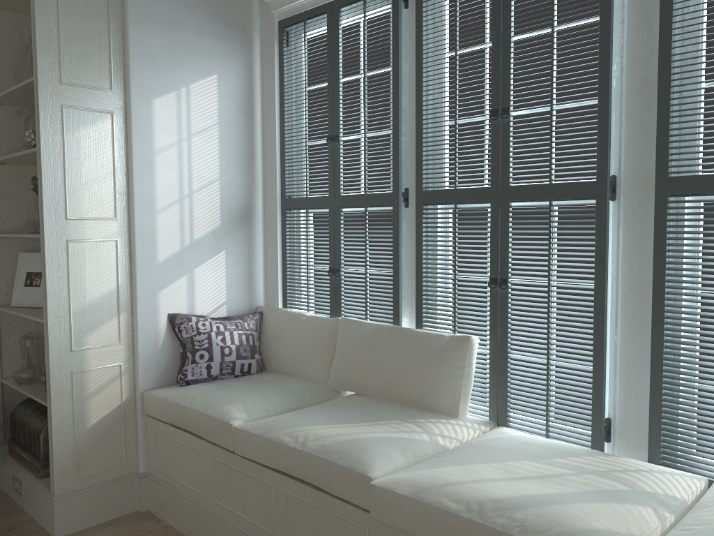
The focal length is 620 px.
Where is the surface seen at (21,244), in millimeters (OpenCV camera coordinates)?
(-1923, -134, 3549)

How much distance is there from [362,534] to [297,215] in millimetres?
1862

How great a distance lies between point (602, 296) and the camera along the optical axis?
7.21 ft

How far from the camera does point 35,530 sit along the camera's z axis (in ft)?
9.56

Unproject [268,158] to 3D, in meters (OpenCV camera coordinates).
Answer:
(-0.51, -0.62, 3.53)

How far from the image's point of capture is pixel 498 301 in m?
2.50

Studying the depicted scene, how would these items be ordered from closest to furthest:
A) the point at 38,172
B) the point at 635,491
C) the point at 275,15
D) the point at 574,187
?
the point at 635,491
the point at 574,187
the point at 38,172
the point at 275,15

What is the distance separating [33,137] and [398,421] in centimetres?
221

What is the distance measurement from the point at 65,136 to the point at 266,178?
110 centimetres

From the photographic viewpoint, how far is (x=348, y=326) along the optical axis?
3004 mm

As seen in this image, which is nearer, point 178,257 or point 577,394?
point 577,394

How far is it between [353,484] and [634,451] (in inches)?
39.9

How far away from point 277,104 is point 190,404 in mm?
1698

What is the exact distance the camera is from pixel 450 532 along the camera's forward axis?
1755mm

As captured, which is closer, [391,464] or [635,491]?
[635,491]

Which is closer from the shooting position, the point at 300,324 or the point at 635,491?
the point at 635,491

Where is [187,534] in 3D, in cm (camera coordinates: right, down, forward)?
(-78, 123, 285)

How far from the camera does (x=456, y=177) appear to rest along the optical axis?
2.61 metres

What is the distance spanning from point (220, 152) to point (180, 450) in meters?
1.55

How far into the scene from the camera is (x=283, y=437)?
2362 mm

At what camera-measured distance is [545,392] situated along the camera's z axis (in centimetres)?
239

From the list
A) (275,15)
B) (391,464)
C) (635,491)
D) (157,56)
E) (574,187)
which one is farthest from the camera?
(275,15)

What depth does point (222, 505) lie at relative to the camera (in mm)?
2635
